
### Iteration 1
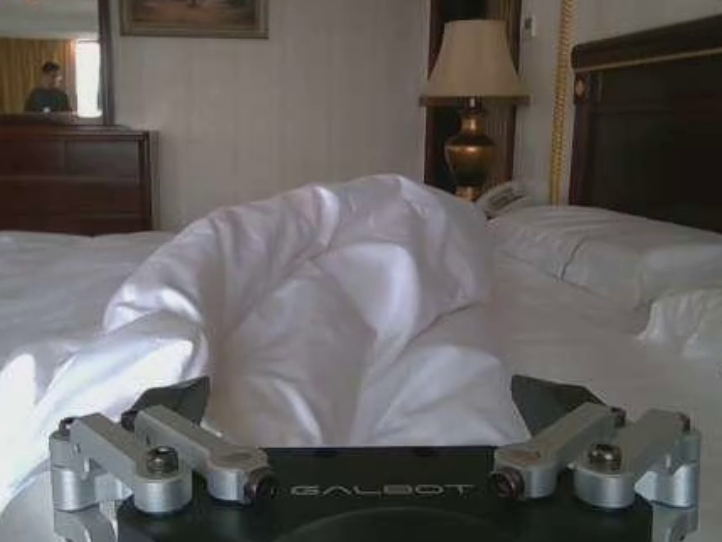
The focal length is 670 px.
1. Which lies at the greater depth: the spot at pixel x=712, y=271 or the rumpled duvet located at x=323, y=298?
spot at pixel x=712, y=271
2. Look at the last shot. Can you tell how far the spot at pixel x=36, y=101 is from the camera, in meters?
3.40

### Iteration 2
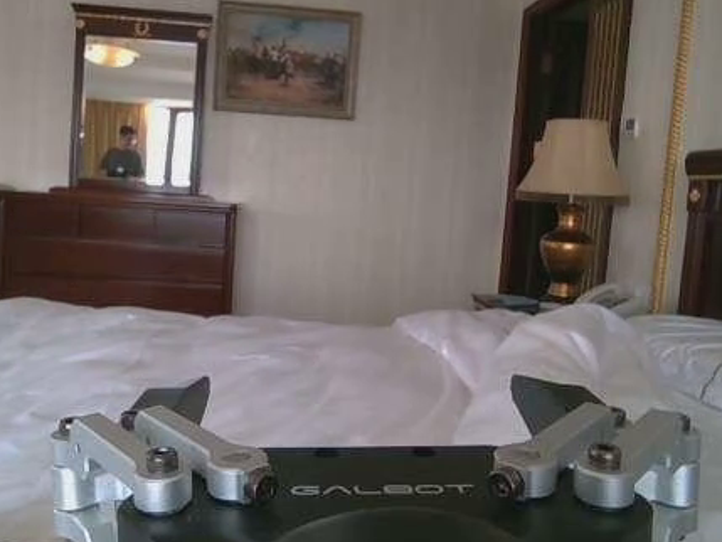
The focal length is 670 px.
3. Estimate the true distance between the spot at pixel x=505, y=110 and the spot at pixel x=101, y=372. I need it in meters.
3.22
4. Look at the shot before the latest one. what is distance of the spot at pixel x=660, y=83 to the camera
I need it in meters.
1.83

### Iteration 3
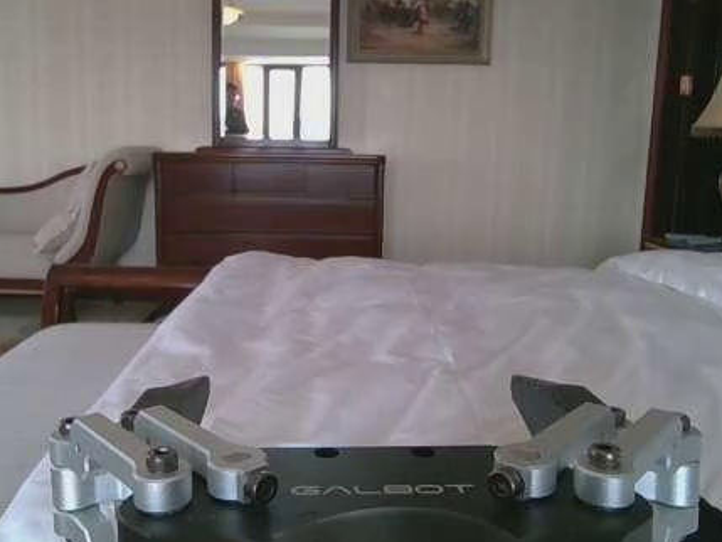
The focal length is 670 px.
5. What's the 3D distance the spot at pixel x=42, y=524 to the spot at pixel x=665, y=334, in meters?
1.04

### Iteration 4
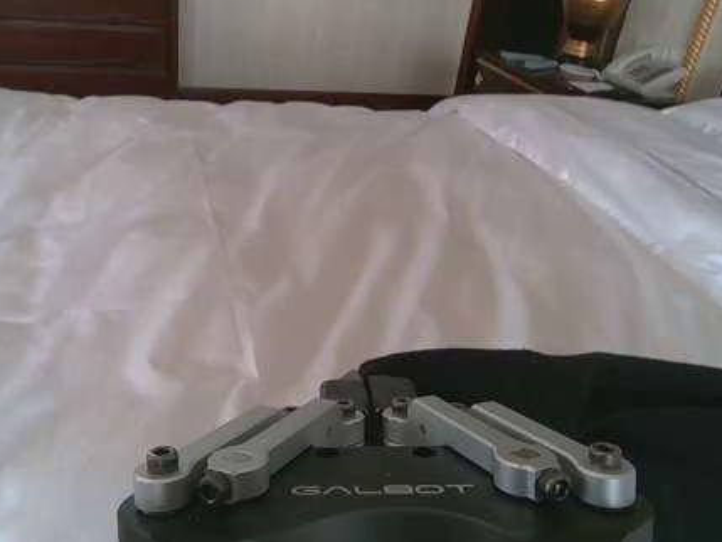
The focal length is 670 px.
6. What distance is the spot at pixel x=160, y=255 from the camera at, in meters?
0.79
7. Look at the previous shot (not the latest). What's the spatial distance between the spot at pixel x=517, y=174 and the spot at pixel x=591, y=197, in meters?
0.46
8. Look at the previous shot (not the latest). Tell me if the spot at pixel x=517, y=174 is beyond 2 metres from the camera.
Yes
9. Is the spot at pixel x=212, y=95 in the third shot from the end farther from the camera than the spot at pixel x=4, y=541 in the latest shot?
Yes
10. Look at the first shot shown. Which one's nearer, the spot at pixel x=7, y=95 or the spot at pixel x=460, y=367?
spot at pixel x=460, y=367
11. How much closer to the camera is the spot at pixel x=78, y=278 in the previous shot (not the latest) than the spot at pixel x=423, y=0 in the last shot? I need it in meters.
1.59
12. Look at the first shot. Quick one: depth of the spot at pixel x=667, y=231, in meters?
1.60
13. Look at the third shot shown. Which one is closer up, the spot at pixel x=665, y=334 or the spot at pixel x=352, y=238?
spot at pixel x=665, y=334
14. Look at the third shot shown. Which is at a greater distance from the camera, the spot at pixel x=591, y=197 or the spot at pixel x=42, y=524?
spot at pixel x=591, y=197
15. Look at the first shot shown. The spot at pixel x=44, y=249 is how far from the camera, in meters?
1.51
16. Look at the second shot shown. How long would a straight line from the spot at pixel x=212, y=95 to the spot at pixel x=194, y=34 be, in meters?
0.34
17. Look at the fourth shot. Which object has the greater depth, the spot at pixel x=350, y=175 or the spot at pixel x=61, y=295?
spot at pixel x=350, y=175
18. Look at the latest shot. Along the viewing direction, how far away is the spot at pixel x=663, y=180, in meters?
1.11
